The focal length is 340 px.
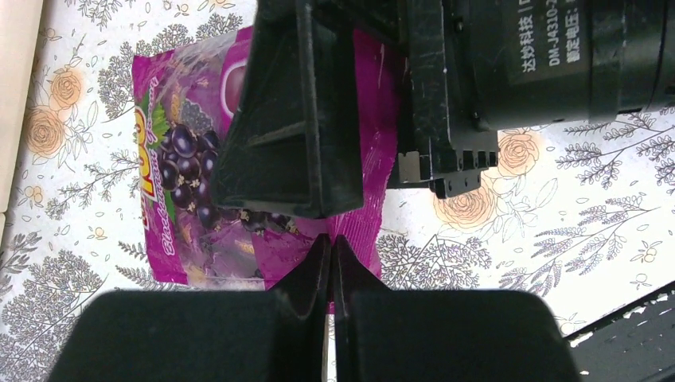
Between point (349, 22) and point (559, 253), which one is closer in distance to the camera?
point (349, 22)

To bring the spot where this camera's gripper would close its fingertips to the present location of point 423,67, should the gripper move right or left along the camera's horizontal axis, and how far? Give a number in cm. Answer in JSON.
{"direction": "right", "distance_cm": 2.5}

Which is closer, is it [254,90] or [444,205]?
[254,90]

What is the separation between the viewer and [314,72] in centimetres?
8.3

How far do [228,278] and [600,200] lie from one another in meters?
0.219

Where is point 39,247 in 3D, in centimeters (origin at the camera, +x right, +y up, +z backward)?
(-24.8, -4.3, -28.0)

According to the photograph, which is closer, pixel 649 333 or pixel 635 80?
pixel 635 80

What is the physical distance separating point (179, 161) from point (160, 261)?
6.4 centimetres

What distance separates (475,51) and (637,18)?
0.115 ft

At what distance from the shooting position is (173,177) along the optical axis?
0.170 m

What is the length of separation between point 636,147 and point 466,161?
157mm

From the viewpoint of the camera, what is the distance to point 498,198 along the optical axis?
21.5 centimetres

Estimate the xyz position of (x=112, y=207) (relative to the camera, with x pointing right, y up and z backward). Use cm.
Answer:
(-17.7, -1.0, -26.5)

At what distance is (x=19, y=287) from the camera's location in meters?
0.287

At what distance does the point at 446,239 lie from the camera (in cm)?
22.3

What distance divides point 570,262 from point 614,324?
0.046 meters

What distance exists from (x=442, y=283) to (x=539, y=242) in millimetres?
65

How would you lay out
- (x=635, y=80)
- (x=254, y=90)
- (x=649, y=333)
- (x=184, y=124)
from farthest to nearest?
(x=649, y=333) > (x=184, y=124) > (x=254, y=90) > (x=635, y=80)

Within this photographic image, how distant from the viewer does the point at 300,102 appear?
10.6 cm

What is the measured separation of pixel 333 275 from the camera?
0.103m

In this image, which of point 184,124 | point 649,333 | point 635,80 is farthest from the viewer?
point 649,333

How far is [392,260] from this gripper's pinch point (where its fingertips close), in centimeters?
9.3

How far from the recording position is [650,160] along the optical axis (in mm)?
198

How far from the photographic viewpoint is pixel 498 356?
30 millimetres

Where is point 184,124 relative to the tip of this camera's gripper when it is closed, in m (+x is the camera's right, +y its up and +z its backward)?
(-0.071, 0.052, -0.012)

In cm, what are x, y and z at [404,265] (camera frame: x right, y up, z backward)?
(4.4, -4.7, -22.9)

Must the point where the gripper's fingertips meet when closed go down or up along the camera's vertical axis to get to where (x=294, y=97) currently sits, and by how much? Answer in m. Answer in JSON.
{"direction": "up", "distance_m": 0.049}
